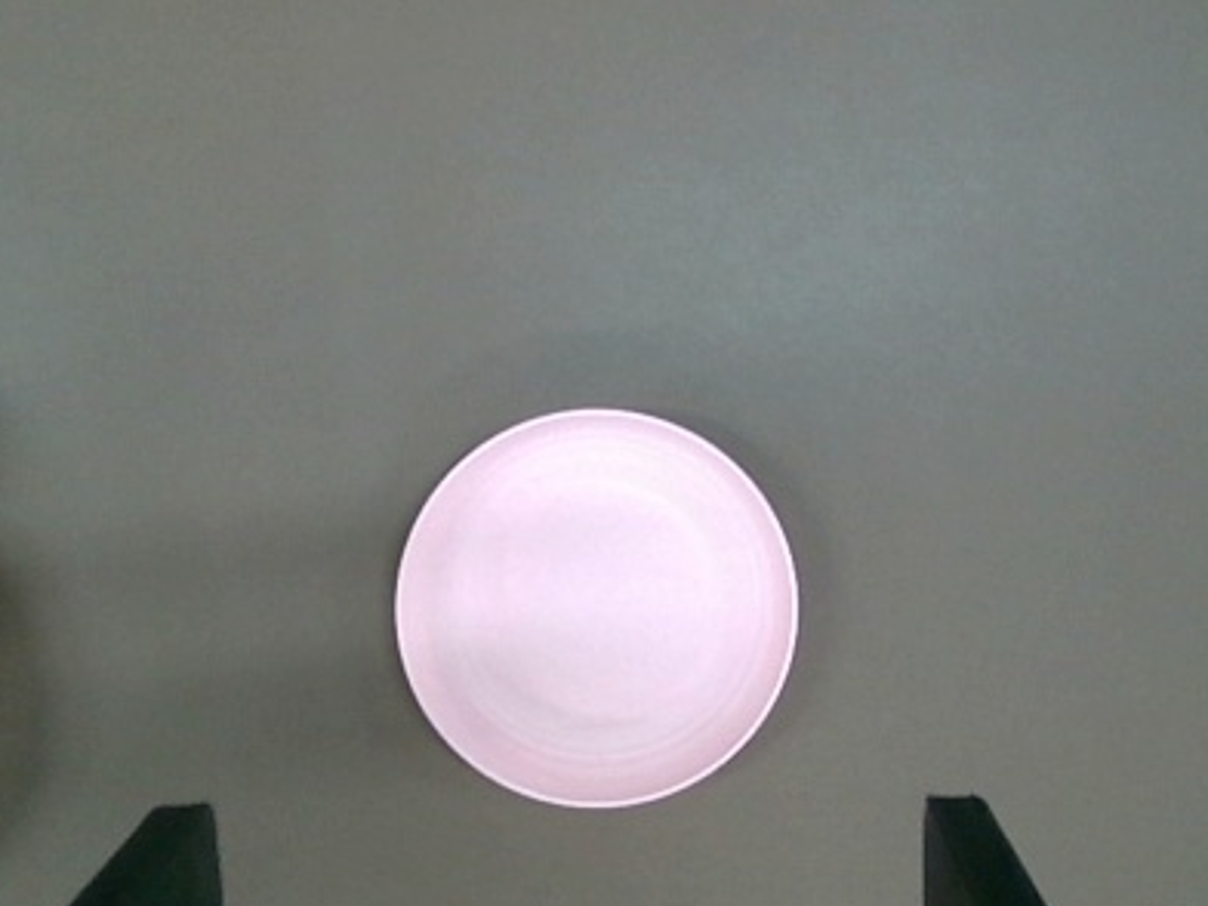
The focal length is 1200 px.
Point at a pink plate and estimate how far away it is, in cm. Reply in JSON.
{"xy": [599, 574], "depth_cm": 59.8}
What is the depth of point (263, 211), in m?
0.599
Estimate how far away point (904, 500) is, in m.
0.607
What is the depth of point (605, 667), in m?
0.600
